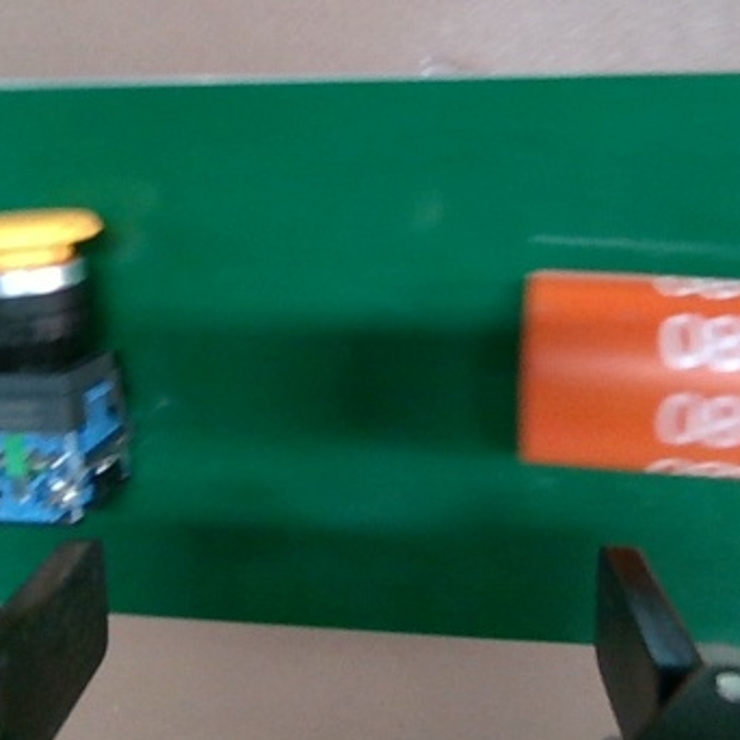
Input: Where is the yellow button relative to my fingertips, in my own frame? [mm] A rough figure will do. Just the number. Use signs: + is right and up and forward.
Output: [-86, 27, 53]
Input: Compute the left/right, up/down and forward/back components of the move to the cylinder, in the hand frame. [mm] A rough figure will do. Just the number. Use signs: + is right and up and forward.
Output: [75, 33, 18]
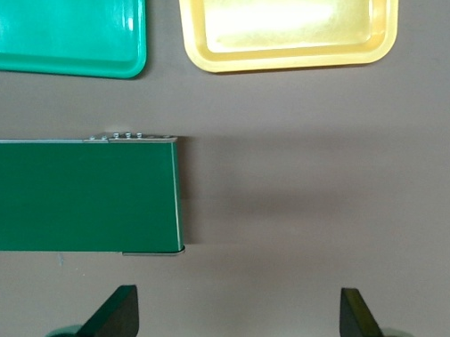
Input: Where is the yellow tray at (290, 10) relative to my fingertips, in my own frame? [mm] A rough figure will do. Just the number. Count right and up and forward as positive.
Output: [46, 234, 307]
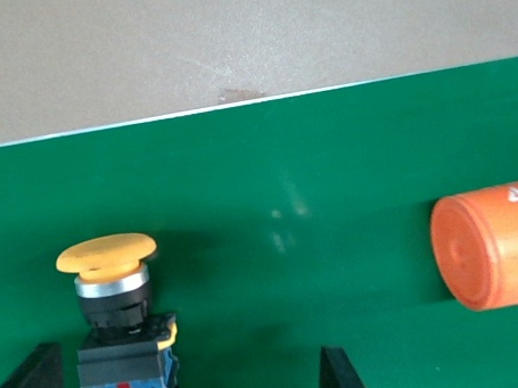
Input: Where is the button at (121, 345) relative to my fingertips, in my own frame? [mm] A rough figure will do. Just the number. Use signs: + is right and up and forward.
Output: [-27, 6, -2]
